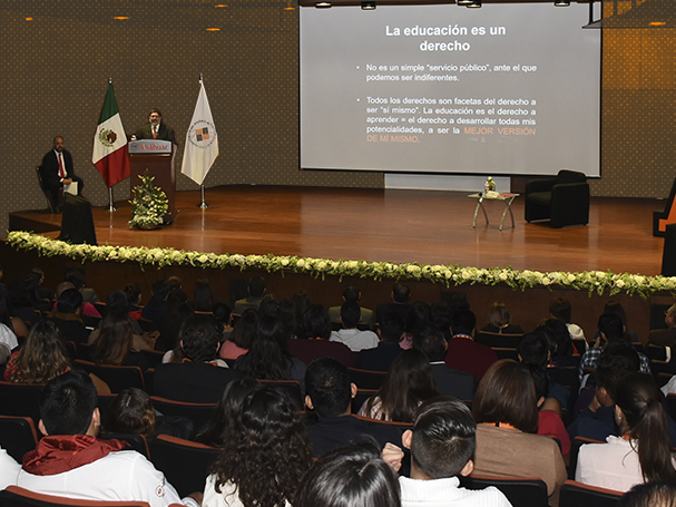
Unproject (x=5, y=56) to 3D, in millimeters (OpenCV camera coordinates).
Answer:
(-4303, -2547, 11714)

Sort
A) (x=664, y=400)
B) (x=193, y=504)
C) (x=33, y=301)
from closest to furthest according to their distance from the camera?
(x=193, y=504) < (x=664, y=400) < (x=33, y=301)

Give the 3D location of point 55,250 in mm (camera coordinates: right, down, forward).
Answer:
(-2838, -33, 9090)

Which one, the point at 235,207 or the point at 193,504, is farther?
the point at 235,207

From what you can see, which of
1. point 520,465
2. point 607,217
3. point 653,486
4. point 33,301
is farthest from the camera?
point 607,217

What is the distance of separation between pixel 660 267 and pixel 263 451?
21.1ft

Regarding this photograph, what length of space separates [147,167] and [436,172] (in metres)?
4.68

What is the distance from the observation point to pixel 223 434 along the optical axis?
294cm

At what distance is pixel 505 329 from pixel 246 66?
32.6 ft

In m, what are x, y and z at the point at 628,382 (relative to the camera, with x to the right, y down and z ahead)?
(1.04, 0.46, 3.23)

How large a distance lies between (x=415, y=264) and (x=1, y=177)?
256 inches

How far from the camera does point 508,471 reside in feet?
10.4

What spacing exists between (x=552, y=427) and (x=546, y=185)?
25.4ft

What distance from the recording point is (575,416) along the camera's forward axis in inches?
175

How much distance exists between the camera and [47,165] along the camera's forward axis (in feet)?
37.2

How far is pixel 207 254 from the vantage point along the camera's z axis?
337 inches

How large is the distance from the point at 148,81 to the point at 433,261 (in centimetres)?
726

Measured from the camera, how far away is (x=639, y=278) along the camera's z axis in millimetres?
7380

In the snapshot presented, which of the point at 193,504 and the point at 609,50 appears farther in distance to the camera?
the point at 609,50

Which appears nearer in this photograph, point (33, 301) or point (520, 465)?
point (520, 465)

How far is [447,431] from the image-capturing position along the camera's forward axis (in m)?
2.27

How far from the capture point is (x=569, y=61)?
12.7 metres

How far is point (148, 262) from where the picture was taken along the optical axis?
8.63m
